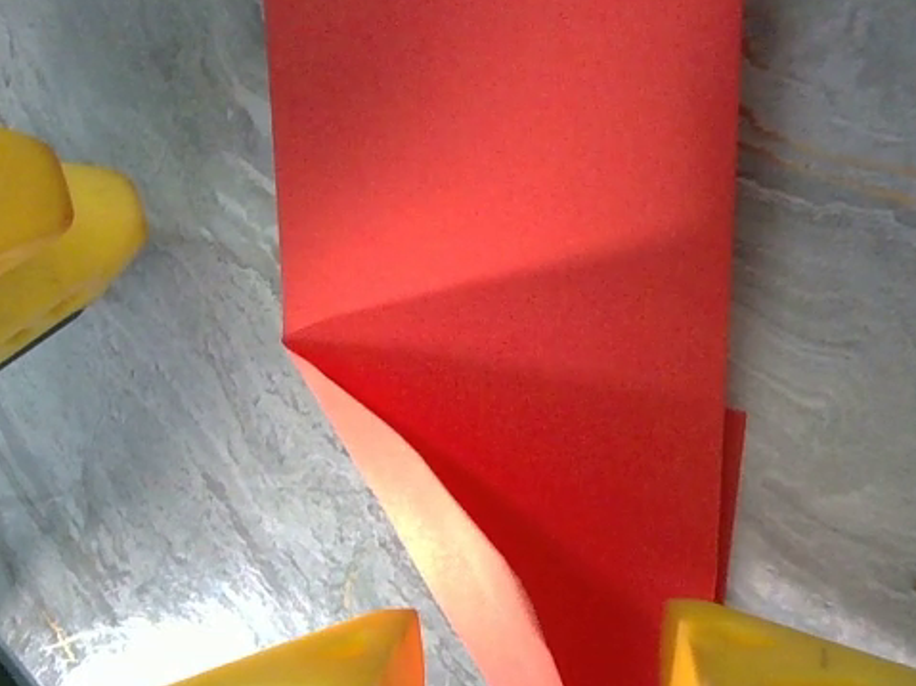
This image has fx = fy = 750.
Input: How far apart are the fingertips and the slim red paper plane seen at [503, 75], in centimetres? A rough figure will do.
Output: Roughly 9 centimetres.
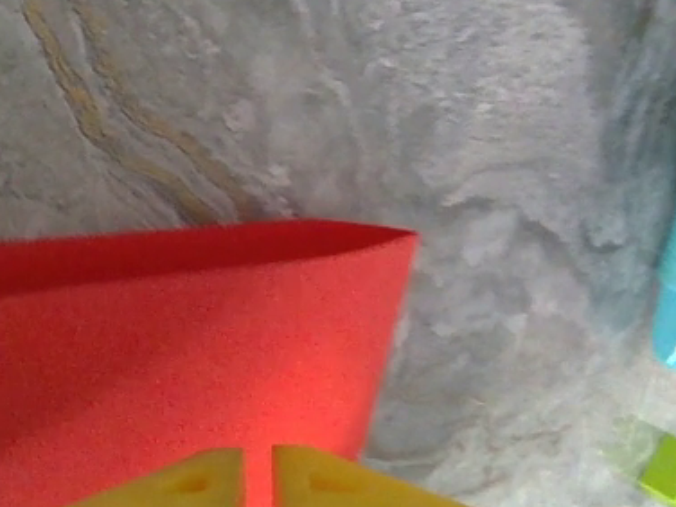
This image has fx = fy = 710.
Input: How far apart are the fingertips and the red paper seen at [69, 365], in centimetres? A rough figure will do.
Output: Roughly 3 centimetres.
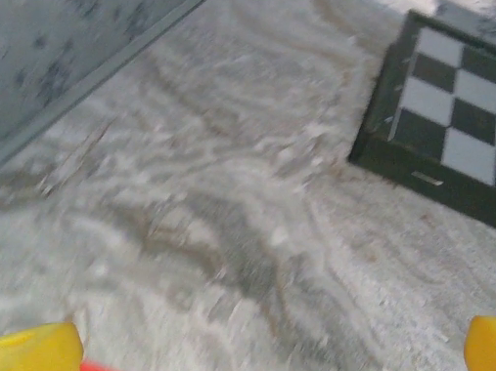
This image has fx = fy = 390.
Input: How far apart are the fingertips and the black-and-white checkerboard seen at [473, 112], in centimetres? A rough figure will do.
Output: Roughly 29 centimetres.
